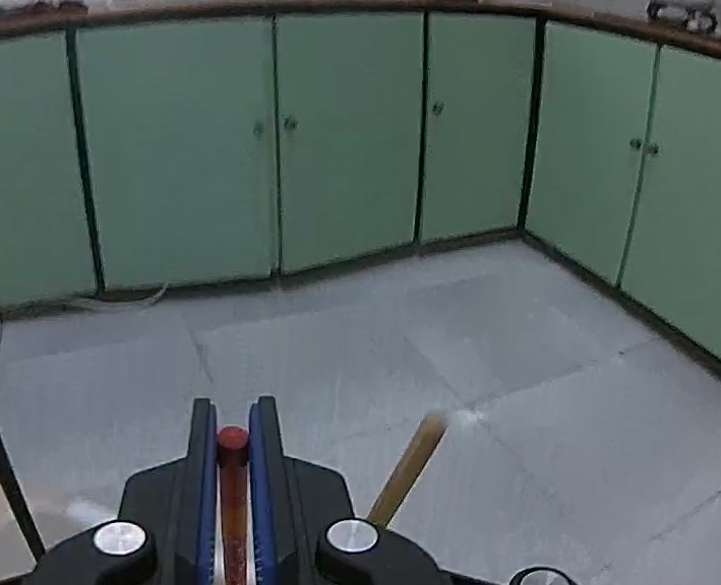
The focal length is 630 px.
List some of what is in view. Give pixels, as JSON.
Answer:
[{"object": "bamboo chopstick", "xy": [410, 469]}, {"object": "red-topped chopstick", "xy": [234, 540]}]

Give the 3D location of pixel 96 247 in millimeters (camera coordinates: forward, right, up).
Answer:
(1479, -665, 112)

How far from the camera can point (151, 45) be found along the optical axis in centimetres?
129.9

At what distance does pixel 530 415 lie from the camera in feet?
4.304

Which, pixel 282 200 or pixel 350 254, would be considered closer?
pixel 282 200

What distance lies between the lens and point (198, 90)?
1.395m

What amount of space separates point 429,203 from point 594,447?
3.043 ft

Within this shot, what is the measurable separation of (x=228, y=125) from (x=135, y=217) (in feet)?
1.081

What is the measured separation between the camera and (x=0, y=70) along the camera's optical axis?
3.861ft

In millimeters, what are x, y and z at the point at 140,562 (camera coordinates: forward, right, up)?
(71, -27, -35)

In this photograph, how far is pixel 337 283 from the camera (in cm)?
178.2

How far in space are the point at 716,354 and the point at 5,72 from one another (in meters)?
1.857

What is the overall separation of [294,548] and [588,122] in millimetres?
1836

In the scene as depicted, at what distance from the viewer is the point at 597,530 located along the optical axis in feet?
3.355

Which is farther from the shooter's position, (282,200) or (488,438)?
(282,200)

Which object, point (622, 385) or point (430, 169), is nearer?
point (622, 385)

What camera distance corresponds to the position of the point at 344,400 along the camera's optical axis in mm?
1328

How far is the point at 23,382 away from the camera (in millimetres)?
1265
